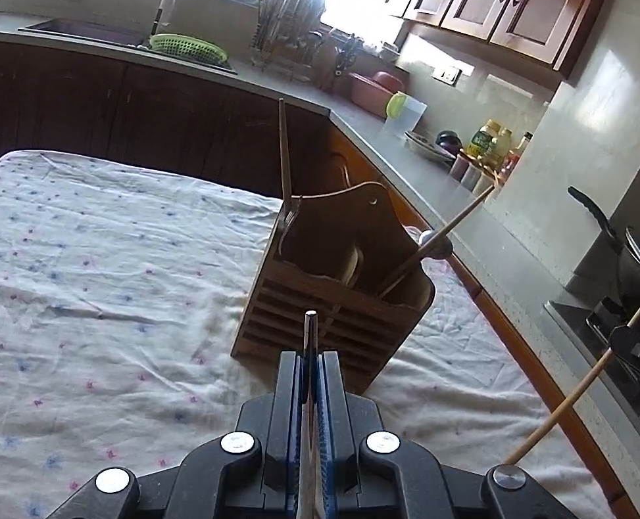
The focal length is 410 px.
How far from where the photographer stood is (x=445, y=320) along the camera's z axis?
1.936 feet

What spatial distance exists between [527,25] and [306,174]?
3.003 feet

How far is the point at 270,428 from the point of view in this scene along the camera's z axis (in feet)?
0.275

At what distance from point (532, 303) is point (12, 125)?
60.81 inches

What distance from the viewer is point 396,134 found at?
4.782 feet

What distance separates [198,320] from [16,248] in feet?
0.712

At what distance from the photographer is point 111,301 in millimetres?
352

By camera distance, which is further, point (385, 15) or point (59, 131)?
point (385, 15)

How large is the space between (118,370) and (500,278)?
25.22 inches

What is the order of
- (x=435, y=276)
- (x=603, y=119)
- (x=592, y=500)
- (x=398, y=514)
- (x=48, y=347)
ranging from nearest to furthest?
(x=398, y=514) < (x=48, y=347) < (x=592, y=500) < (x=435, y=276) < (x=603, y=119)

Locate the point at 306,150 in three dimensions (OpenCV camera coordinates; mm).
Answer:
(-46, -390, 1419)

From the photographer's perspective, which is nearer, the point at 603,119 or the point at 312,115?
the point at 603,119

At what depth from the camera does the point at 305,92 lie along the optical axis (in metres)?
1.433

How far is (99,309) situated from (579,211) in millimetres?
984

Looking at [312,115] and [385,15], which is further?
[385,15]

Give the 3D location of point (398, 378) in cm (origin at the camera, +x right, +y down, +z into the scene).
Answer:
(8.9, 13.4, 43.7)

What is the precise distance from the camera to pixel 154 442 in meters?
0.262

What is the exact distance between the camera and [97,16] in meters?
1.290

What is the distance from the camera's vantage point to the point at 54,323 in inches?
11.74

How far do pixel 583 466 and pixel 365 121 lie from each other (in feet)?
4.286

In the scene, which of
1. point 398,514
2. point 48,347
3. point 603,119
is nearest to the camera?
point 398,514

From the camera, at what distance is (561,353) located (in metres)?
0.541

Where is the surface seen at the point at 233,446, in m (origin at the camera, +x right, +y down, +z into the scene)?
(-0.017, 0.037, 0.074)
